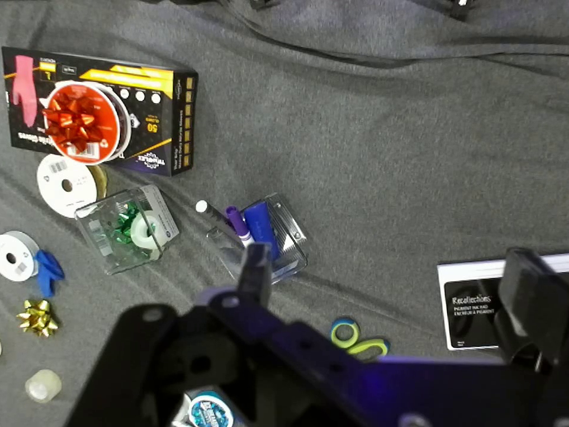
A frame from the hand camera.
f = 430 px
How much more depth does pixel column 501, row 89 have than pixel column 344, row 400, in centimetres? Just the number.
41.0
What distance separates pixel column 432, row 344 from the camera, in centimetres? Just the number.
60.4
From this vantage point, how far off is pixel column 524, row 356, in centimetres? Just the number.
47.7
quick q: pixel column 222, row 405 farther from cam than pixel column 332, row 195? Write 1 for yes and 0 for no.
1
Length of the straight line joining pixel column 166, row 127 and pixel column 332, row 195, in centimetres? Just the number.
22.6
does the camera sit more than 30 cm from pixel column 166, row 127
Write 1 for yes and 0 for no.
1
